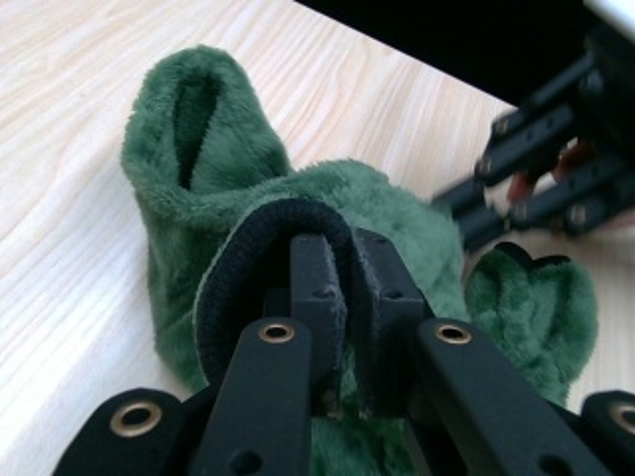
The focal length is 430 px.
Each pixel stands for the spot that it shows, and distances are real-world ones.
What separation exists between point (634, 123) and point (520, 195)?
6.8 centimetres

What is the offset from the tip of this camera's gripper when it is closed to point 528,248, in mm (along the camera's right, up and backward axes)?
(130, -1, -170)

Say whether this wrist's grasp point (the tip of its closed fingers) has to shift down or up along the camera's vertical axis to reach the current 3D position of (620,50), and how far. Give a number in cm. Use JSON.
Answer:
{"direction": "up", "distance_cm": 8.4}

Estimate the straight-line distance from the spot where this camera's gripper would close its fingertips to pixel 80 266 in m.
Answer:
0.139

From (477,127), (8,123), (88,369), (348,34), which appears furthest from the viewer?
(348,34)

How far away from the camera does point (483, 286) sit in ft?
0.761

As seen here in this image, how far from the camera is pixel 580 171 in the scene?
7.57 inches

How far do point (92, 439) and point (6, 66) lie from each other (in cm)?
27.9

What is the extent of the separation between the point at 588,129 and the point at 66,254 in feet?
0.819

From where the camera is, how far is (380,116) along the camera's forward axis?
31.9 cm

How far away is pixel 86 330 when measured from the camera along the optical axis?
6.99 inches

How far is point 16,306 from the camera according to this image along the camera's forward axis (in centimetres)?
17.4

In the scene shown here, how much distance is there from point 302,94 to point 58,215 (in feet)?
0.594

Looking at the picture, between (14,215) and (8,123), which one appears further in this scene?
(8,123)

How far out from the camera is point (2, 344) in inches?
6.50

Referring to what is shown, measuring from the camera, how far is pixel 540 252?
0.283 m

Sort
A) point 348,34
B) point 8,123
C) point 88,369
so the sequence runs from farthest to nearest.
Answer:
point 348,34
point 8,123
point 88,369

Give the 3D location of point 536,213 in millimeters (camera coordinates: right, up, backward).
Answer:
(97, 11, -194)

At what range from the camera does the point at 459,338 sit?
0.073 m

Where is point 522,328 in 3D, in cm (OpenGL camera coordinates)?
(9.8, -4.3, -21.0)

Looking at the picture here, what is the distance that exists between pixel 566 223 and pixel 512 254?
1.92 inches

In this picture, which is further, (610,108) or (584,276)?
(584,276)

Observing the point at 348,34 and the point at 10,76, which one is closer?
the point at 10,76

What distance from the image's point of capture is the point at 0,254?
0.604 ft

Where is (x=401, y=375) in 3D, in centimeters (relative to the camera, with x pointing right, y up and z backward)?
(1.5, -2.5, -8.0)

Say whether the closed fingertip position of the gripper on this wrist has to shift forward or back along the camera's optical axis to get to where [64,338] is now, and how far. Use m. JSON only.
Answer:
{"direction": "forward", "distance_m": 0.060}

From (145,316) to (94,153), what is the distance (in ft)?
0.332
